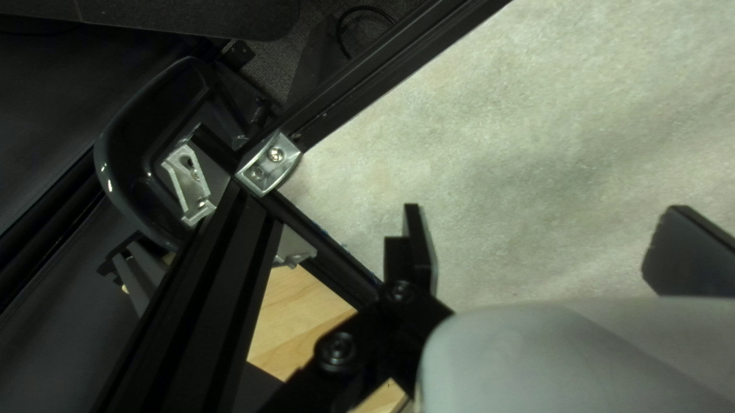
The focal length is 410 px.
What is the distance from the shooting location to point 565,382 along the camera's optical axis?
66 mm

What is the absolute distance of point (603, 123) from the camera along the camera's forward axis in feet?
0.727

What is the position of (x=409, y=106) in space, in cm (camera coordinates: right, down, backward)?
(2.2, -5.3, -21.5)

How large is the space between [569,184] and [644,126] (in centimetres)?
4.8

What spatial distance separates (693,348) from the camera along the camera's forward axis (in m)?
0.071

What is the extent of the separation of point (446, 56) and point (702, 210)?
20.0cm

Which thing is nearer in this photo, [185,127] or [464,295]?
[185,127]

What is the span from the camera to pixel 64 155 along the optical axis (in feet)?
1.874

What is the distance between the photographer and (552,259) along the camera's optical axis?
28.5 centimetres

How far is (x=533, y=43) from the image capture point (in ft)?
0.641

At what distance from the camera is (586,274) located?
11.64 inches

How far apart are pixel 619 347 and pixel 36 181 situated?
0.652m

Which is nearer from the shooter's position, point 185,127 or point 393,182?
point 393,182

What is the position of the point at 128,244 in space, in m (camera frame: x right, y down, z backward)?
(-0.150, 0.024, -0.256)

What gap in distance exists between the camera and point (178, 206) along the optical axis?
23.0cm

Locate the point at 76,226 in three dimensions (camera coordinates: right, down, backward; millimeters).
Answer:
(-375, 25, -527)

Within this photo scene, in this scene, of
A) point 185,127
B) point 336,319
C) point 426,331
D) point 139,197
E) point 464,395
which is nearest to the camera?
point 464,395

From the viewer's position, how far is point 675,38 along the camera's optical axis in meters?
0.195

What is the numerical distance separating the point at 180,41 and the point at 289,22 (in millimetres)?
715

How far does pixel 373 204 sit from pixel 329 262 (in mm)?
47

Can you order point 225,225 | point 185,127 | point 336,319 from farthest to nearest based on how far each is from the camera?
1. point 336,319
2. point 185,127
3. point 225,225

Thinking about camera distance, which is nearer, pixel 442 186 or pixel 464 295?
pixel 442 186

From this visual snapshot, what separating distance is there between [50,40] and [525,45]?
784mm
